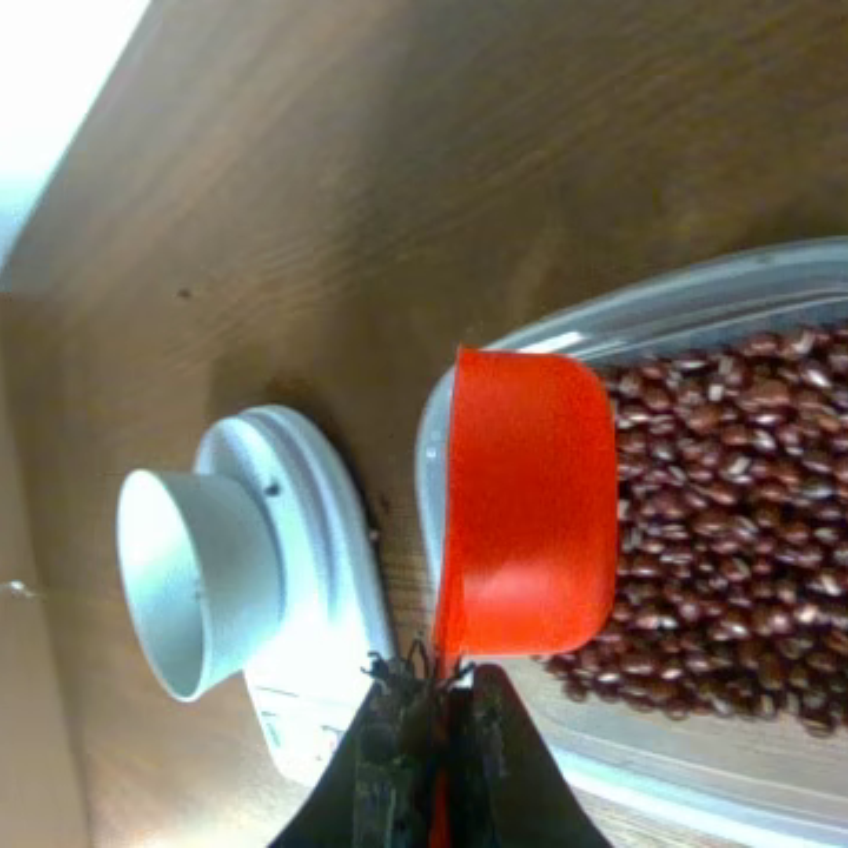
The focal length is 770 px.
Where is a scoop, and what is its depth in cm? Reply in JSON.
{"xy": [528, 533], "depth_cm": 12.1}
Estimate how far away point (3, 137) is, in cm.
67.6
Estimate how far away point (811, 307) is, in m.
0.146
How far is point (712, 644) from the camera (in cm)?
18.7
